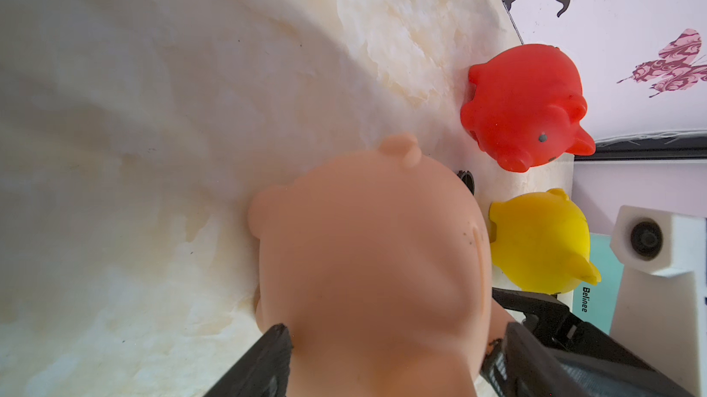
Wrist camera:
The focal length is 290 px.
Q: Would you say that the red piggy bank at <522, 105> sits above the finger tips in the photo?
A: Yes.
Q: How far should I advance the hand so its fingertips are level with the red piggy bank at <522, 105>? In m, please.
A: 0.194m.
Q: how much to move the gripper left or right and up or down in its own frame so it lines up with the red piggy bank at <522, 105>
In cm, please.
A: 11.5cm right, then 2.6cm up.
